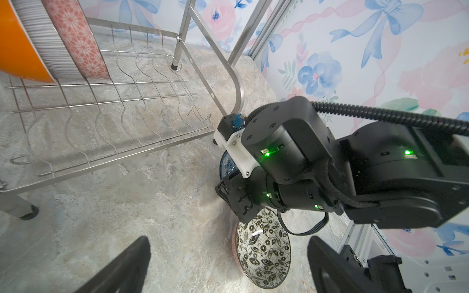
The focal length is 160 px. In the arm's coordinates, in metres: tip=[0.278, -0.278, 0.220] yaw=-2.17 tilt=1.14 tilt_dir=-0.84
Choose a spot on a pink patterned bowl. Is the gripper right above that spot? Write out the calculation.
Pink patterned bowl: pixel (79, 43)
Spot straight below the gripper: (163, 263)
Offset right in the image: about -0.170 m
Offset up in the image: about 0.208 m
Image right, in the arm's axes = (cos(yaw), sin(yaw)) = (cos(-2.17), sin(-2.17)) = (-0.564, -0.826)
Image up, in the arm's axes = (-sin(yaw), cos(yaw)) = (0.826, -0.564)
Move = offset right * image right + offset up * image up = -0.170 * (-0.564, -0.826) + 0.208 * (0.826, -0.564) = (0.268, 0.023) m
New position = tip + move = (0.278, -0.278) + (0.268, 0.023) = (0.546, -0.255) m
Distance to move = sqrt(0.268^2 + 0.023^2) = 0.269 m
Lined up (within 0.02 m)? 0.269 >= 0.02, so no
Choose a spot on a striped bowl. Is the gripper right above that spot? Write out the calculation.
Striped bowl: pixel (48, 43)
Spot straight below the gripper: (163, 263)
Offset right in the image: about -0.191 m
Offset up in the image: about 0.191 m
Image right, in the arm's axes = (cos(yaw), sin(yaw)) = (cos(-2.17), sin(-2.17)) = (-0.564, -0.826)
Image up, in the arm's axes = (-sin(yaw), cos(yaw)) = (0.826, -0.564)
Move = offset right * image right + offset up * image up = -0.191 * (-0.564, -0.826) + 0.191 * (0.826, -0.564) = (0.265, 0.050) m
New position = tip + move = (0.278, -0.278) + (0.265, 0.050) = (0.543, -0.228) m
Distance to move = sqrt(0.265^2 + 0.050^2) = 0.270 m
Lined up (within 0.02 m)? 0.270 >= 0.02, so no
